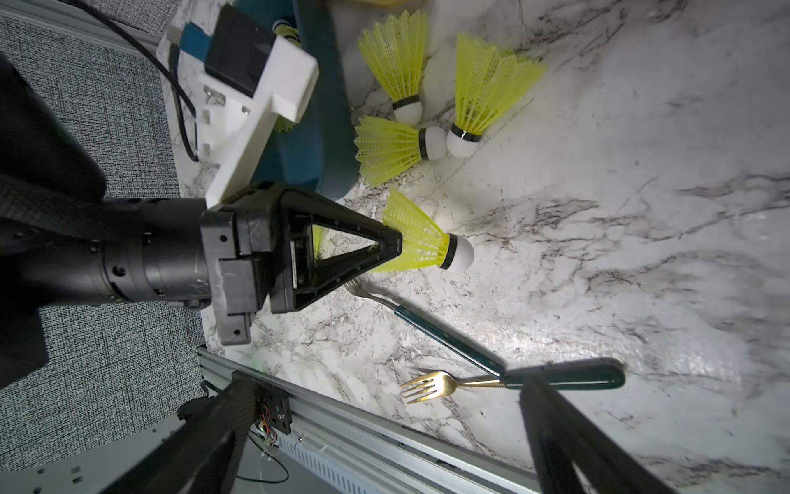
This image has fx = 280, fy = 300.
Q1. Is the separation between the neon yellow shuttlecock @ <393, 146> and the tool tip below 100 mm? Return JSON.
A1. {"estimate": false}

Q2. How far does the TCP still need to travel forward to reach the level of the fork @ <442, 336>? (Unit: mm) Return JSON.
A2. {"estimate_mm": 143}

Q3. Which side would I find the fork @ <442, 336> on relative to my fingers, left or right? Return JSON.
A3. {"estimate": "right"}

